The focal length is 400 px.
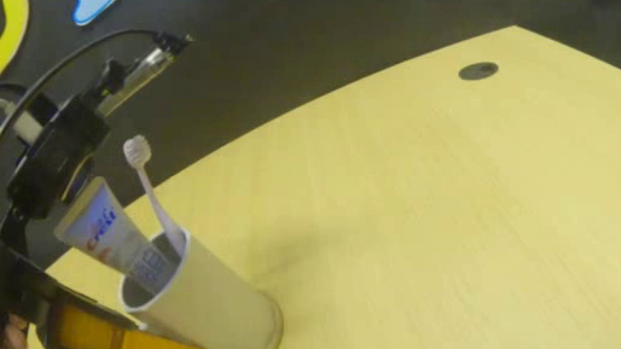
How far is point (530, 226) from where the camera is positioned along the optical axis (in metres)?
0.244

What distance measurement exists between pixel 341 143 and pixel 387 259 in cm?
21.6

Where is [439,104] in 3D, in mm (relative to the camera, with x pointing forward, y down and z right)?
(440, -97, 148)

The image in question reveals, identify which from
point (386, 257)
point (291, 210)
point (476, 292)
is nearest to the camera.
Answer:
point (476, 292)

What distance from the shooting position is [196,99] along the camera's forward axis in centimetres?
60.8

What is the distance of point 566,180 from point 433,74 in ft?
1.013

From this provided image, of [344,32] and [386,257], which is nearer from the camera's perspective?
[386,257]

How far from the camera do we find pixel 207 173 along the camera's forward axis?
1.996ft

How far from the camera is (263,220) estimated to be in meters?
0.423

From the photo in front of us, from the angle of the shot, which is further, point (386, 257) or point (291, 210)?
point (291, 210)

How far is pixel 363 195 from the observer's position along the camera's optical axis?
0.370 m

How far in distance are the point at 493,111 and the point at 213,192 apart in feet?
1.266

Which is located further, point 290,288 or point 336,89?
point 336,89

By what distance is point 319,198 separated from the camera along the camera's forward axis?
0.401 meters

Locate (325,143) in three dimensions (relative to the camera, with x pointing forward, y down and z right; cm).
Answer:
(49.0, -4.4, 1.8)

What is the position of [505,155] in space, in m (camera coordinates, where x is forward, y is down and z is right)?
(0.317, -0.022, 0.173)

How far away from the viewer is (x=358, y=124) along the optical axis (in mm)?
490

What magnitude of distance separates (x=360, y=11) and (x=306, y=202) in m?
0.345

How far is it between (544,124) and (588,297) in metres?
0.214

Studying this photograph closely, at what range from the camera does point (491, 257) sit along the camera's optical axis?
0.796ft

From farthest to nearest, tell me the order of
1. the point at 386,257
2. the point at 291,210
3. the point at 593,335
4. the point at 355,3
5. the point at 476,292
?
the point at 355,3 → the point at 291,210 → the point at 386,257 → the point at 476,292 → the point at 593,335

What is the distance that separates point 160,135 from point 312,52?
294 mm

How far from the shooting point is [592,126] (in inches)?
11.42
